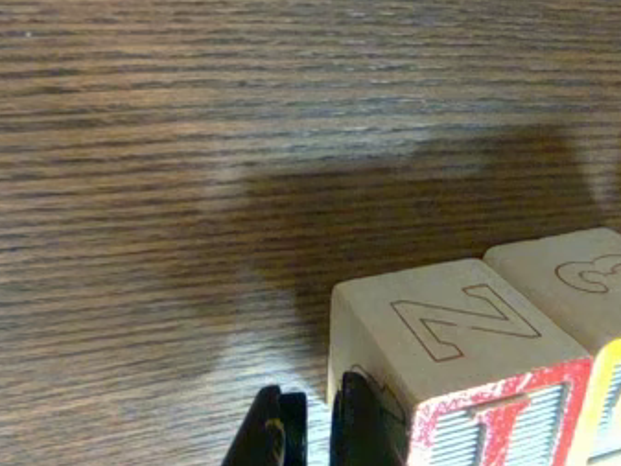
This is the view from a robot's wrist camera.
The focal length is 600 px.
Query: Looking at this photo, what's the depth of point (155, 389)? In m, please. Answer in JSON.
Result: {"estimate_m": 0.103}
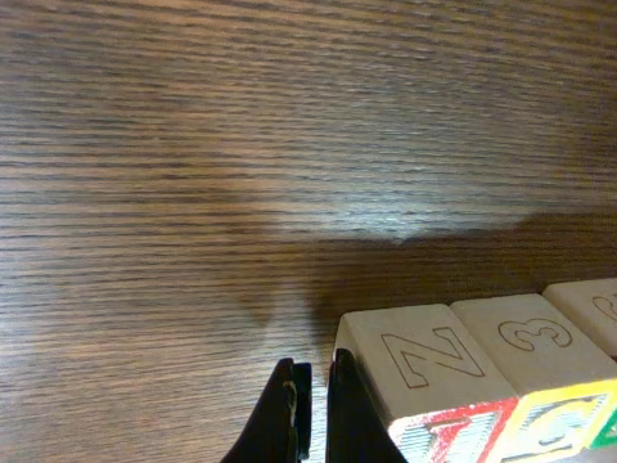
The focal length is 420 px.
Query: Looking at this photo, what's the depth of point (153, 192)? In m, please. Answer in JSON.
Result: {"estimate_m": 0.077}
